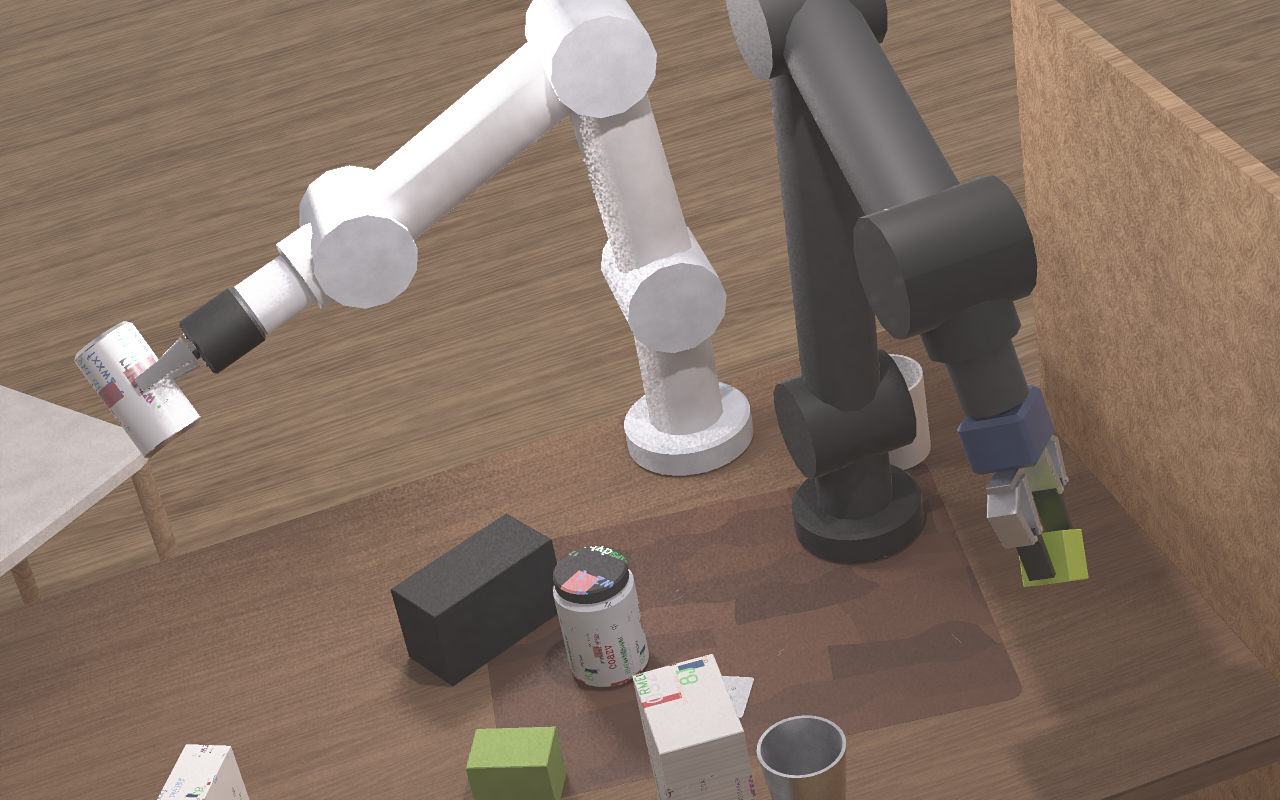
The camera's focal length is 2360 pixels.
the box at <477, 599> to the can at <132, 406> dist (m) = 0.38
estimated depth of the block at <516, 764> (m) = 2.03
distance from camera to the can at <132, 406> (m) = 2.25
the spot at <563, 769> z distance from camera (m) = 2.08
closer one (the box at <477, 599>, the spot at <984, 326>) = spot at <984, 326>
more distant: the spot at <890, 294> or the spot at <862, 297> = spot at <862, 297>
